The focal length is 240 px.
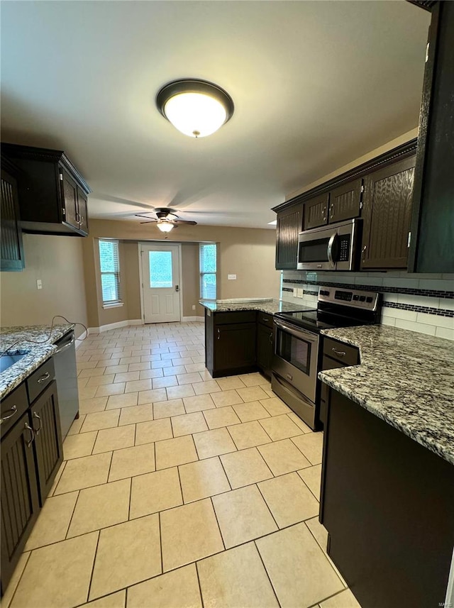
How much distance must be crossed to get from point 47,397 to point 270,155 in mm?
2614

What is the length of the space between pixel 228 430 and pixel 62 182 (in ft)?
8.75

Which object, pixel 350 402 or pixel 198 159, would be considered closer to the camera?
pixel 350 402

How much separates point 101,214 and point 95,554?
4946mm

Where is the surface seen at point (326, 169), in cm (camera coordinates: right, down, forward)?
(107, -144, 262)

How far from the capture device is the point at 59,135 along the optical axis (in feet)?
6.43

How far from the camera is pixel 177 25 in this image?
106 cm

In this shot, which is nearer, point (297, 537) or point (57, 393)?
point (297, 537)

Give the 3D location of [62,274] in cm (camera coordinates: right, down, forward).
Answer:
(-260, -46, 388)

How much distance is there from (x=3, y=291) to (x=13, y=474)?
183cm

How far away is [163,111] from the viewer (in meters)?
1.59

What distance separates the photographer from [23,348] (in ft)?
5.37

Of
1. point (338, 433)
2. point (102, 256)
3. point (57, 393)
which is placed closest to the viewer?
point (338, 433)

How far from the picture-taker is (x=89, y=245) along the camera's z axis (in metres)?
5.18

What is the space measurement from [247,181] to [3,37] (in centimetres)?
228

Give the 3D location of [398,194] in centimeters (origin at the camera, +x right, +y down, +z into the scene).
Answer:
(126, -81, 180)

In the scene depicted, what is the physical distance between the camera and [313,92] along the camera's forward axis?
4.83 feet

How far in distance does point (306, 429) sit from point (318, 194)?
92.0 inches

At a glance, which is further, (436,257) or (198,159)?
(198,159)

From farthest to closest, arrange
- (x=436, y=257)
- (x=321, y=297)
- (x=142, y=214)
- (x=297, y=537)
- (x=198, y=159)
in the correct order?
(x=142, y=214), (x=321, y=297), (x=198, y=159), (x=297, y=537), (x=436, y=257)

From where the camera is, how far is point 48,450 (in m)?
1.57

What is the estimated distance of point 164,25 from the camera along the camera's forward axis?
41.8 inches

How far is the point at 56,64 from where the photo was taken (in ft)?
4.18
